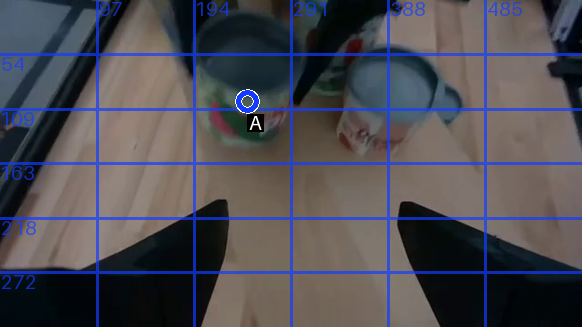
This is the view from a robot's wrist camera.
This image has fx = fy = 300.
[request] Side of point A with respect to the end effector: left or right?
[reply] left
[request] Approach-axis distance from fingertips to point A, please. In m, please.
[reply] approximately 0.059 m
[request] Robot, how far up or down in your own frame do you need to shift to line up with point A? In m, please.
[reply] up 0.035 m
